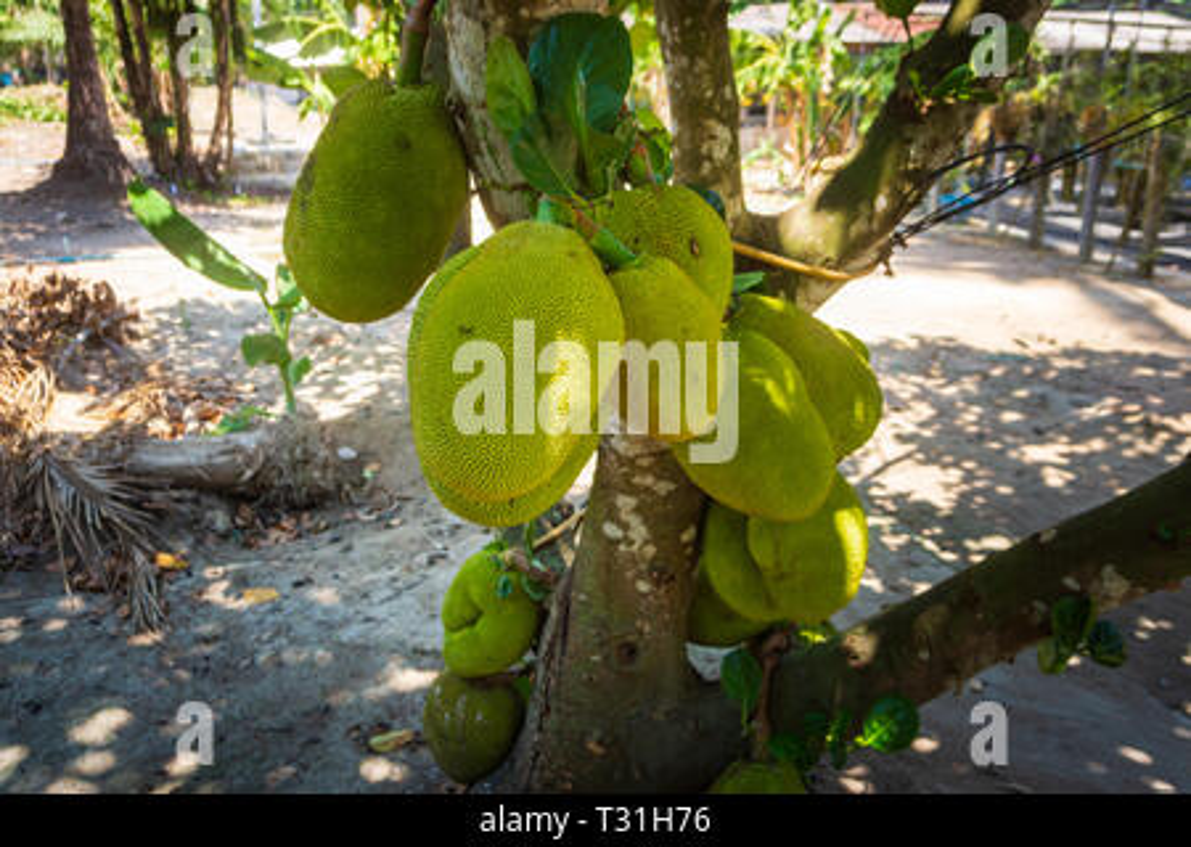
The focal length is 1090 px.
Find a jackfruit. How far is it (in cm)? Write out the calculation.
Pixel: (509, 363)
Endpoints: (472, 501), (549, 223)
Span in the image = sqrt((549 - 472)^2 + (501 - 223)^2) = 288 px
Physical span: about 34.7 cm
Depth = focal length * physical span / span in the image = 1090 * 34.7 / 288 = 131.3 cm
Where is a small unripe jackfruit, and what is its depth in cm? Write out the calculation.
Pixel: (377, 202)
Endpoints: (337, 318), (416, 86)
Span in the image = sqrt((416 - 337)^2 + (318 - 86)^2) = 245 px
Physical span: about 35.6 cm
Depth = focal length * physical span / span in the image = 1090 * 35.6 / 245 = 158.4 cm
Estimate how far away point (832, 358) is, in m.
1.826
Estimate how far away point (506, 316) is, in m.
1.304
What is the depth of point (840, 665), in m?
2.300
